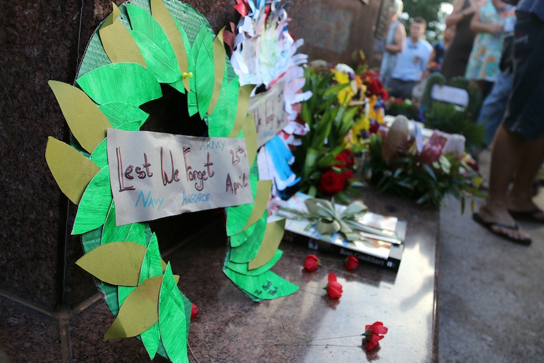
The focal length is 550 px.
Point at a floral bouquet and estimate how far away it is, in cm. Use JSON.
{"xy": [329, 131], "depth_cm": 160.2}
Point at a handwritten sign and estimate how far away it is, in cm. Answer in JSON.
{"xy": [174, 174], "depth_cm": 100.4}
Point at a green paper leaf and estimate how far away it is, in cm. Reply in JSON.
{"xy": [204, 74], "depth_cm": 106.9}
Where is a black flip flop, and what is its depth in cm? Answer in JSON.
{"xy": [501, 225], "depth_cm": 211.5}
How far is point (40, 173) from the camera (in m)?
1.003
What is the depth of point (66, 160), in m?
0.888
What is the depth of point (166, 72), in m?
1.005
